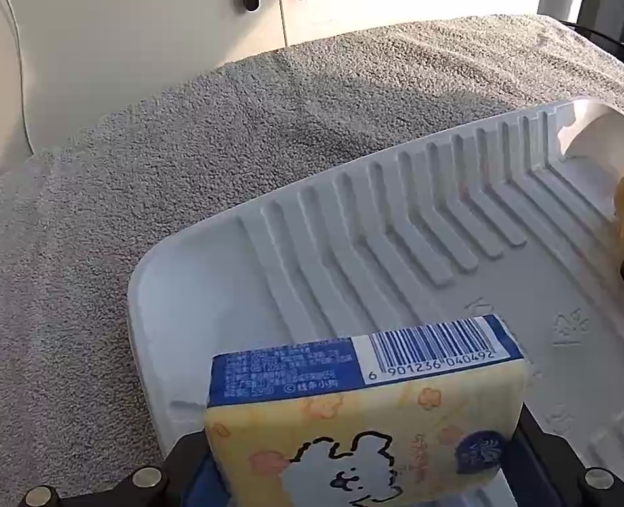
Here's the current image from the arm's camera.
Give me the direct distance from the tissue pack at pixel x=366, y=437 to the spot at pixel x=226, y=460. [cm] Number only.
3.2
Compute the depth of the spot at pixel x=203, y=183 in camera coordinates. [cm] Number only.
21.7
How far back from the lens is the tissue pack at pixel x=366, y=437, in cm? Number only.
7.9
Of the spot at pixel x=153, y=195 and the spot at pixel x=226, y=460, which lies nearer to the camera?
spot at pixel x=226, y=460
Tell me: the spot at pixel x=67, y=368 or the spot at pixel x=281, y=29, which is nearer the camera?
spot at pixel x=67, y=368
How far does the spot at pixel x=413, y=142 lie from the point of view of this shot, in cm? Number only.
17.0
